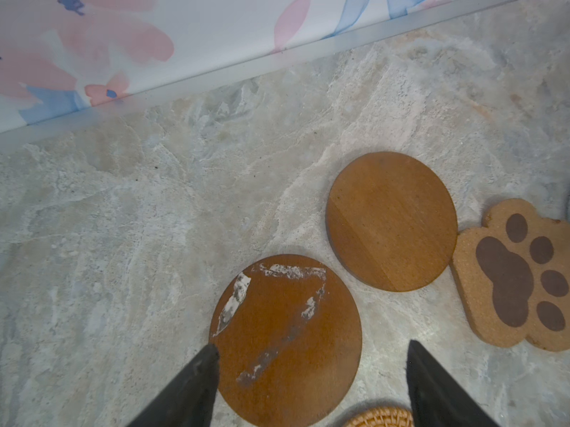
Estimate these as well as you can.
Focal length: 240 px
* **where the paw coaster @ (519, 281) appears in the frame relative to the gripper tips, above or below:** above
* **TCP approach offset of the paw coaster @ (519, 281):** 9.2 cm
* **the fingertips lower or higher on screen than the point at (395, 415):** higher
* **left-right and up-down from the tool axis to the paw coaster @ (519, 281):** 17.6 cm to the right, then 4.4 cm down
